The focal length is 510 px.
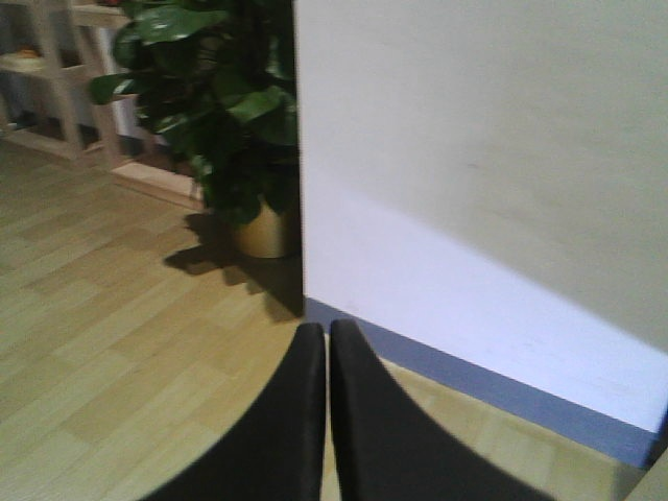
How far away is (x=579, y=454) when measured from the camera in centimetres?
110.6

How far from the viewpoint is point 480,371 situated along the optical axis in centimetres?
118.4

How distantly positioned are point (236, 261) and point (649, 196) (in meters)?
1.296

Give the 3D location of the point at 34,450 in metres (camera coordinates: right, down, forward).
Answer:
(-0.630, 0.487, 1.141)

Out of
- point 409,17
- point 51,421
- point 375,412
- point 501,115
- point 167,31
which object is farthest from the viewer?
point 167,31

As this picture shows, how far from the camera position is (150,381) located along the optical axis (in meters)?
1.312

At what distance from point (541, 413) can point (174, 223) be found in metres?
1.481

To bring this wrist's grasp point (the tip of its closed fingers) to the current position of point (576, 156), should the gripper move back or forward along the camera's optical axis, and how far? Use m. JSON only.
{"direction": "forward", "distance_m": 0.748}

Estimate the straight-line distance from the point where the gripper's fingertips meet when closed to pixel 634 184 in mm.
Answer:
887

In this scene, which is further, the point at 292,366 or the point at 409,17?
the point at 409,17

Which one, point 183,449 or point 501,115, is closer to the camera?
point 501,115

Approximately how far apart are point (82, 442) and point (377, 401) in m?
1.286

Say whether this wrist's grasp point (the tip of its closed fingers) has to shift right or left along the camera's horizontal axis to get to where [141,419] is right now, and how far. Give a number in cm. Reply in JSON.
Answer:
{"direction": "left", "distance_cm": 42.0}

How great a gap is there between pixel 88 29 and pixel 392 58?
2318mm

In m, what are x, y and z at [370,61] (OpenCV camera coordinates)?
(0.091, -0.320, 0.990)

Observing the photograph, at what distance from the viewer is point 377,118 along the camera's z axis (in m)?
1.036

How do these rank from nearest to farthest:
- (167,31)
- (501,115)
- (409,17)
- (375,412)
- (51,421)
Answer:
1. (375,412)
2. (501,115)
3. (409,17)
4. (51,421)
5. (167,31)

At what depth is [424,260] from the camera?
1.123m

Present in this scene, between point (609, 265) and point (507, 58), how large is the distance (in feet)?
1.326

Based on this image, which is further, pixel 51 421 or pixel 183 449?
pixel 51 421

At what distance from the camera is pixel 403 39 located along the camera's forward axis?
3.890ft

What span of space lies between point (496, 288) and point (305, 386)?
1035 millimetres

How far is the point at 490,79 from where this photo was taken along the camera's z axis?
88.3cm

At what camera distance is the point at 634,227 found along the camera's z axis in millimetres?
873

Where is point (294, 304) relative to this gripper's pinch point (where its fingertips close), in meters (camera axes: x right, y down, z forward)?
(-0.084, 0.204, 1.466)

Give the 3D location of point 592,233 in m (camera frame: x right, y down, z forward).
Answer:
(0.473, 0.009, 0.912)

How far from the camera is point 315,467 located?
74 millimetres
